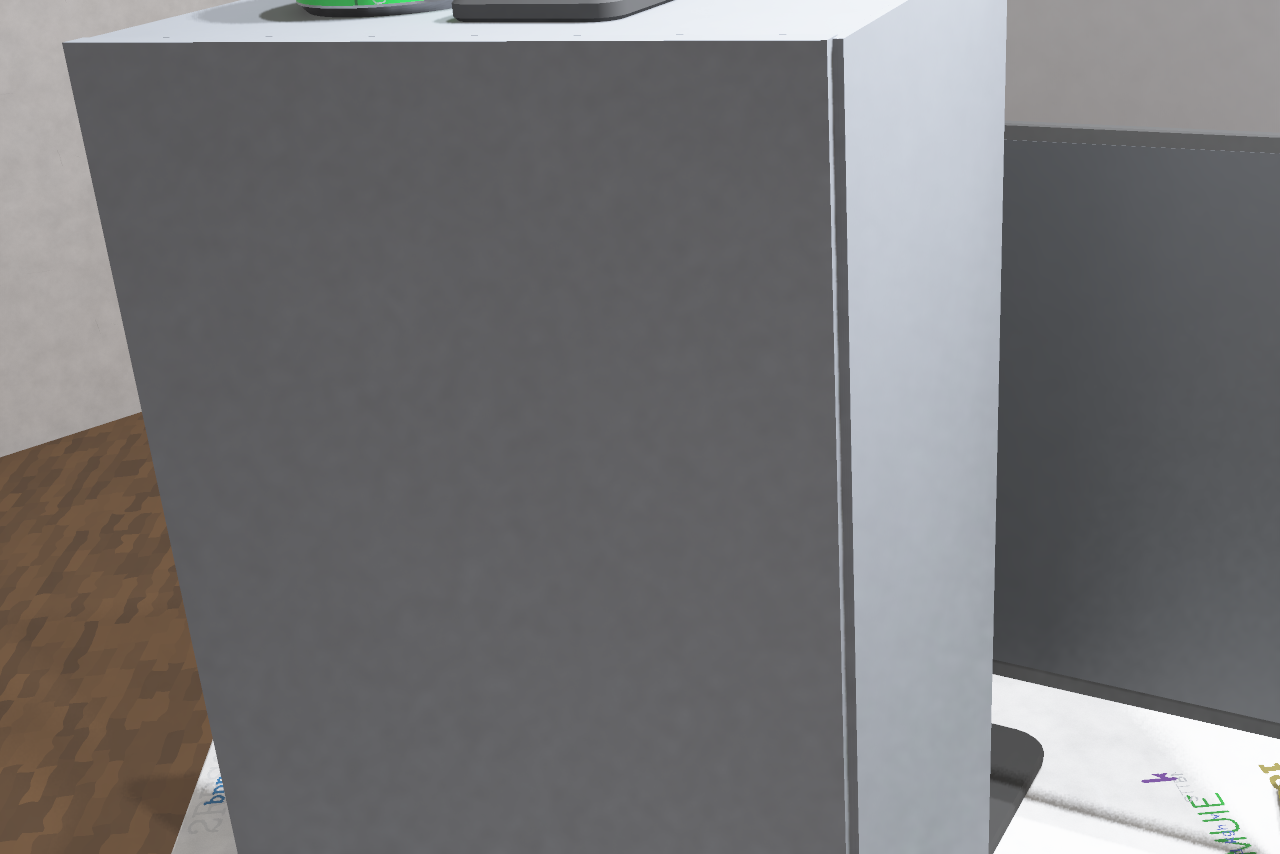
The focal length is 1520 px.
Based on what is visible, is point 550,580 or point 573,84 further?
point 550,580

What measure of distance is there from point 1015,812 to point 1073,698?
0.497ft

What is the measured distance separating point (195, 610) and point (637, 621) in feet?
0.721

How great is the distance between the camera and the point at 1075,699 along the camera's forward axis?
1.132 metres

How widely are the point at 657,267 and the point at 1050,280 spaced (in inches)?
16.12

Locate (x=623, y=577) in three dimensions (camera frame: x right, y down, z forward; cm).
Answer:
(-0.6, 5.6, 57.2)

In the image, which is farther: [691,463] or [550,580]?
[550,580]

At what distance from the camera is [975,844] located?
0.824 meters

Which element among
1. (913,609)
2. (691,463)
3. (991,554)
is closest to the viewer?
(691,463)

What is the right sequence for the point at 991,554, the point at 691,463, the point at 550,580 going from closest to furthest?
1. the point at 691,463
2. the point at 550,580
3. the point at 991,554

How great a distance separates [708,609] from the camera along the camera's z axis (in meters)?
0.562

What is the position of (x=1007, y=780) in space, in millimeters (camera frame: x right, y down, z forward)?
(249, 240, 1033)

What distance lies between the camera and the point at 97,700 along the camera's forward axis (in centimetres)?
245.0

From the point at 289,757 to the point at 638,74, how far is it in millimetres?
365

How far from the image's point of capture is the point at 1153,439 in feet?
2.822

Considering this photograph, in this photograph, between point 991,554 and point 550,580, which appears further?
point 991,554

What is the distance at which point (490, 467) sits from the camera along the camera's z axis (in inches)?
22.73

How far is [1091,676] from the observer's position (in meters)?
0.938

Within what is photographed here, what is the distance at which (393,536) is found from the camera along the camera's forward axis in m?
0.611

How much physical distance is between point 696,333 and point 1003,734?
660 millimetres

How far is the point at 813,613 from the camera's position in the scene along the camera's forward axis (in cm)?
54.4

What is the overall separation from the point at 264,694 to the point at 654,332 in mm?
277

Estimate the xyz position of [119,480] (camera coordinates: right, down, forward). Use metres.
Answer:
(-1.113, 0.114, 3.258)
